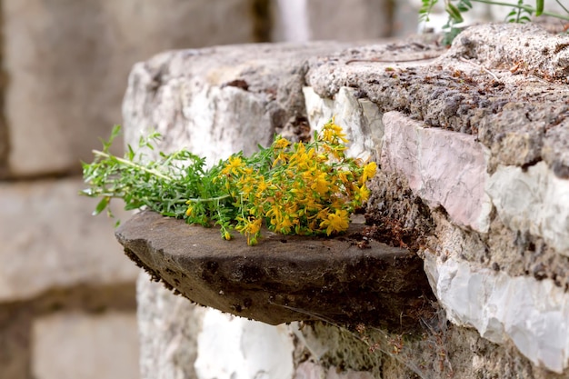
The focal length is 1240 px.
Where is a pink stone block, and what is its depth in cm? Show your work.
Pixel: (439, 168)
Opposite edges: (384, 118), (489, 212)
Apparent span = sqrt((489 - 384)^2 + (212 - 118)^2) = 141 px
True span ≈ 12.8 cm
Depth = focal length * true span / apparent span = 1240 * 12.8 / 141 = 112.6 cm
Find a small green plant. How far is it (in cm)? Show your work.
Pixel: (240, 184)
Opposite edges: (84, 179), (368, 190)
Apparent span = sqrt((368 - 84)^2 + (190 - 179)^2) = 284 px
True span ≈ 28.5 cm
Depth = focal length * true span / apparent span = 1240 * 28.5 / 284 = 124.4 cm
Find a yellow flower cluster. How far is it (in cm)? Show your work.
Pixel: (297, 186)
Opposite edges: (188, 208), (374, 172)
Apparent span = sqrt((374 - 188)^2 + (208 - 172)^2) = 189 px
True span ≈ 18.4 cm
Depth = focal length * true span / apparent span = 1240 * 18.4 / 189 = 120.7 cm
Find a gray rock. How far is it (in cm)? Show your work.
Pixel: (280, 272)
Opposite edges: (124, 250), (427, 291)
Apparent span = sqrt((427 - 124)^2 + (291 - 250)^2) = 306 px
True span ≈ 29.3 cm
Depth = focal length * true span / apparent span = 1240 * 29.3 / 306 = 118.7 cm
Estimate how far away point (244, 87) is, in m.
1.598
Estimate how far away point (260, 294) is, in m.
1.203
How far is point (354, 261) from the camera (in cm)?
115.8
